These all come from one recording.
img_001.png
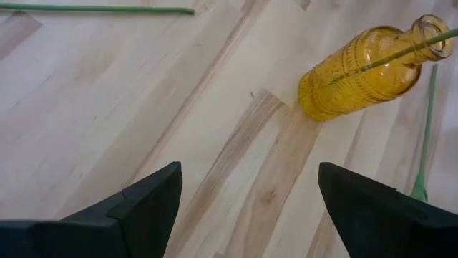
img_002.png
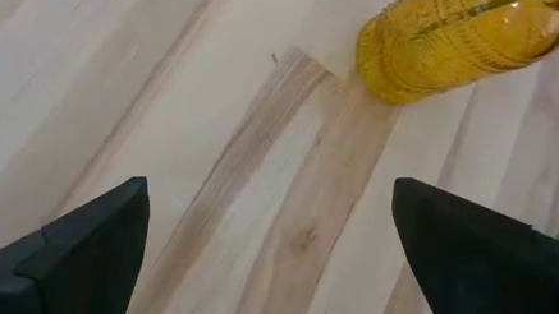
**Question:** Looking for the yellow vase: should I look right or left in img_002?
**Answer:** Right

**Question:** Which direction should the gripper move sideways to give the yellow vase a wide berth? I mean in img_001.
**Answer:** Left

